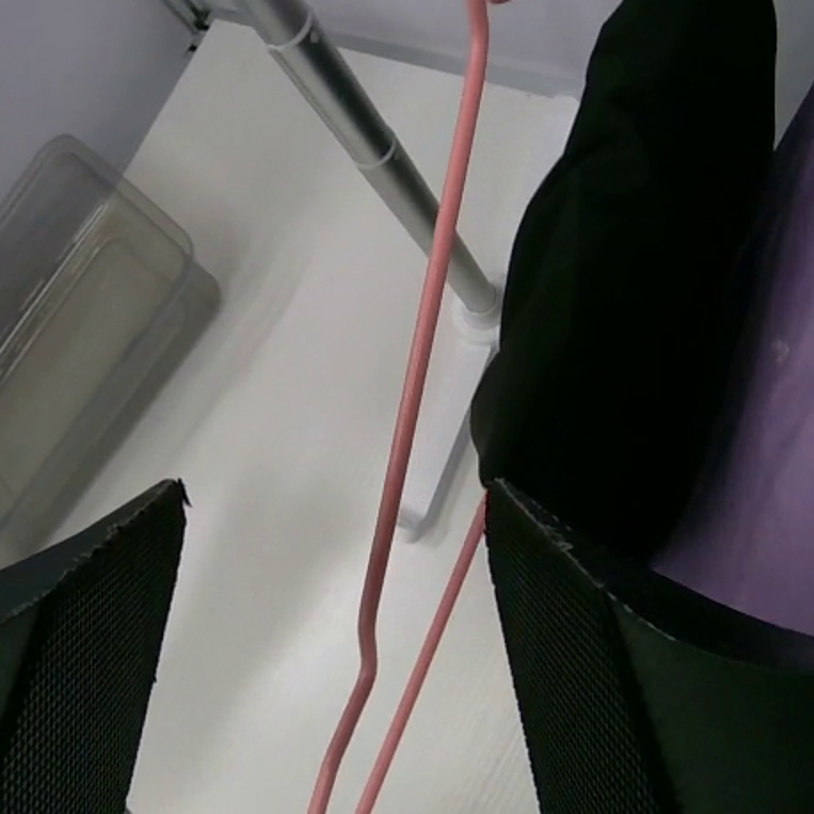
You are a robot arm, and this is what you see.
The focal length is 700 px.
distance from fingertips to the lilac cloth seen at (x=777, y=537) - 12.4 centimeters
